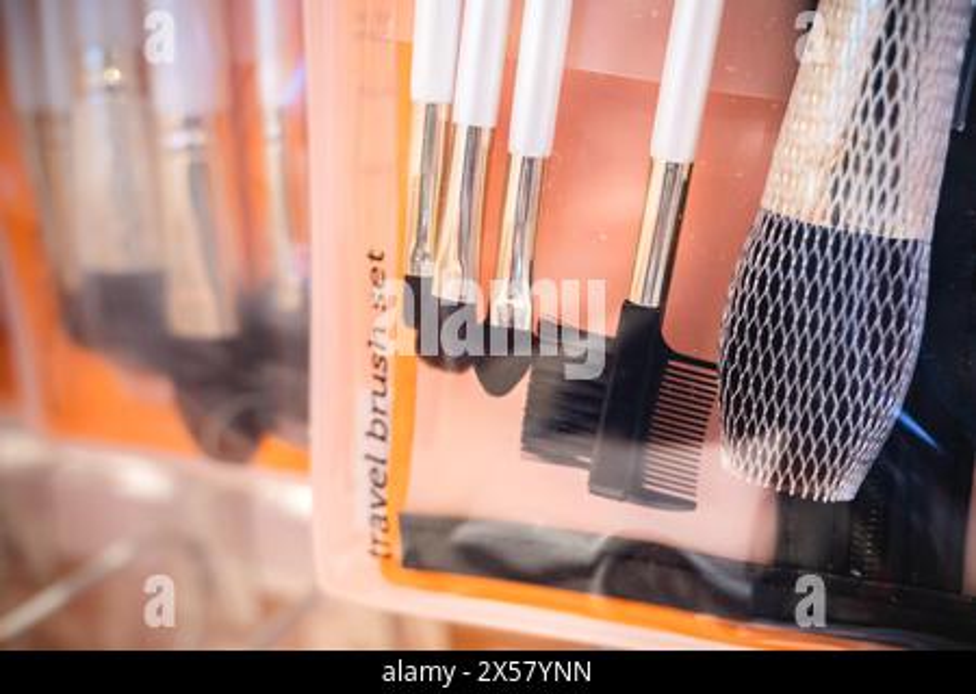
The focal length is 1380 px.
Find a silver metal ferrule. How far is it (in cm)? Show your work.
Position in the image: (113, 168)
Edge pixels: (105, 48), (120, 274)
Size in pixels = √((120 − 105)² + (274 − 48)²) = 226 px
Physical size ≈ 4.3 cm
Depth = focal length × physical size / size in pixels = 1380 × 4.3 / 226 = 26.3 cm
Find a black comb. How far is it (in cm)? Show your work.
Position in the image: (651, 417)
Edge pixels: (649, 504), (653, 309)
Size in pixels = √((653 − 649)² + (504 − 309)²) = 195 px
Physical size ≈ 3.0 cm
Depth = focal length × physical size / size in pixels = 1380 × 3.0 / 195 = 21.2 cm
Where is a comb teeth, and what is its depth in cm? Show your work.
Position in the image: (679, 430)
Edge pixels: (666, 495), (692, 365)
Size in pixels = √((692 − 666)² + (495 − 365)²) = 133 px
Physical size ≈ 2.0 cm
Depth = focal length × physical size / size in pixels = 1380 × 2.0 / 133 = 20.8 cm
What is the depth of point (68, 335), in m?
0.288
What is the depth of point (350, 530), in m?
0.232
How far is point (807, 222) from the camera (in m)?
0.193
